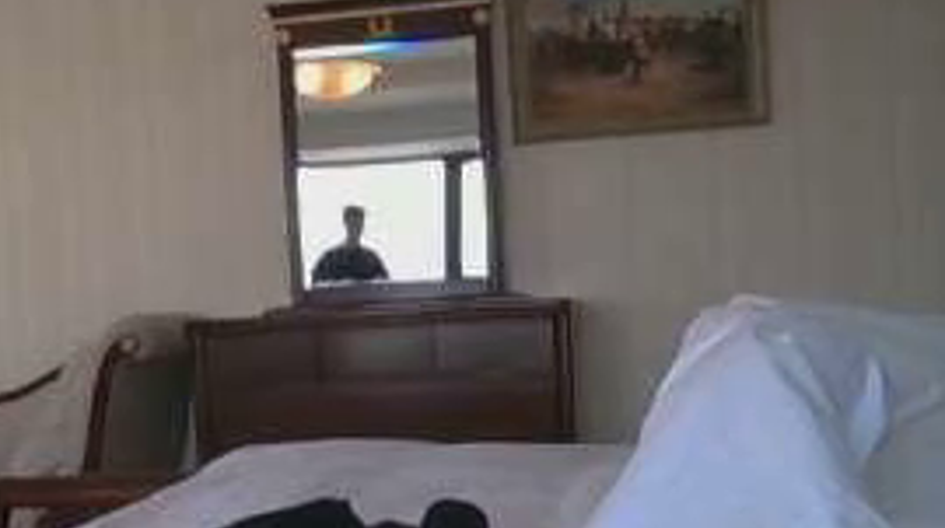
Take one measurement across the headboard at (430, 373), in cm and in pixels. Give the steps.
Actual span ≈ 111.9 cm
Edges: (197, 387), (571, 366)
Apparent span = √((571 − 197)² + (387 − 366)²) = 375 px
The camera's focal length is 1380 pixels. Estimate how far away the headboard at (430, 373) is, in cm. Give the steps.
Depth = focal length × actual span / apparent span = 1380 × 111.9 / 375 = 411.8 cm
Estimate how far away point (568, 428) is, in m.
3.99
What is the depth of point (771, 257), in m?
4.28
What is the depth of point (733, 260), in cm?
430.7
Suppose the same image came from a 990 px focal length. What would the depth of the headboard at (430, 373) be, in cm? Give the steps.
Depth = focal length × actual span / apparent span = 990 × 111.9 / 375 = 295.4 cm
